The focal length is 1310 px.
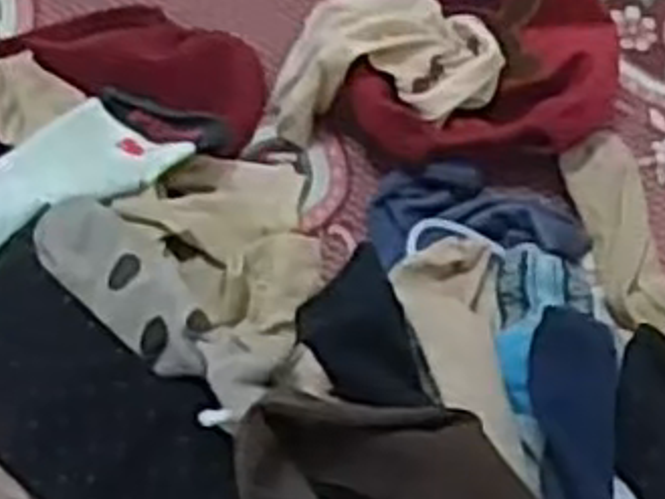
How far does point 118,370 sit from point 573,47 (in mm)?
315

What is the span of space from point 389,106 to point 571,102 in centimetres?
9.3

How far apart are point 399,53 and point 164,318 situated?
211 mm

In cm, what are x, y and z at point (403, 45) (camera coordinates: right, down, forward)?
(3.7, -10.5, 69.0)

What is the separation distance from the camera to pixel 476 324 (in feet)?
1.892

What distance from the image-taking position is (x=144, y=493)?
54.2 cm

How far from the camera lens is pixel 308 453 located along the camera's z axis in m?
0.506

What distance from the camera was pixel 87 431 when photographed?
0.550 meters

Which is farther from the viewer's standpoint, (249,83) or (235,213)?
(249,83)

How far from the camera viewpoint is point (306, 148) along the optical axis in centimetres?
74.0

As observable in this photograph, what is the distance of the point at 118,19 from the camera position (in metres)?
0.776

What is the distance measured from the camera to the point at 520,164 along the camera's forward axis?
696 millimetres

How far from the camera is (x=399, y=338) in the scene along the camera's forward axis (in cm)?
55.3

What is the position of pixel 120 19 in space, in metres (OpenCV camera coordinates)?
(-0.119, -0.130, 0.776)

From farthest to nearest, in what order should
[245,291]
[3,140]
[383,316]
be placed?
[3,140] → [245,291] → [383,316]

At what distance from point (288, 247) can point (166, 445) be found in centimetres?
13.3

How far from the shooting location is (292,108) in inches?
28.35

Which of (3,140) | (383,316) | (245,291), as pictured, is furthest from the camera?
(3,140)

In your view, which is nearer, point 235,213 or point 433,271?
point 433,271

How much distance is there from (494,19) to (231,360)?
28.1 cm

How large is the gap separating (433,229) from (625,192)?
0.351ft

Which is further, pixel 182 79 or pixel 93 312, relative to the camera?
pixel 182 79

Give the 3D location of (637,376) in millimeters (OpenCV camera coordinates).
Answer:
(132, 55, 558)
